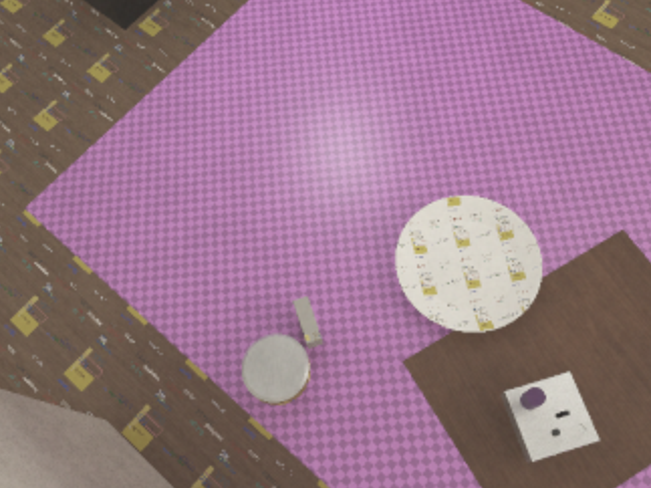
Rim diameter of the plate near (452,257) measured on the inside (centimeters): 19.0 centimeters
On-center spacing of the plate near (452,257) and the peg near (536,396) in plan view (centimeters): 19.1 centimeters
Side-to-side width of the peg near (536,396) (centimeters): 2.2 centimeters
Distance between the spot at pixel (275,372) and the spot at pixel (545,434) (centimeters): 32.9 centimeters
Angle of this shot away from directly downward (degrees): 22°
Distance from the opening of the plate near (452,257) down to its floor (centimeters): 1.1 centimeters
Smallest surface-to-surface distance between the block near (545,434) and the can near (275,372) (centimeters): 23.8 centimeters
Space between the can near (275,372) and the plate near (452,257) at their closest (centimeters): 15.0 centimeters
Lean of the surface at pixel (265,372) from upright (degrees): 90°
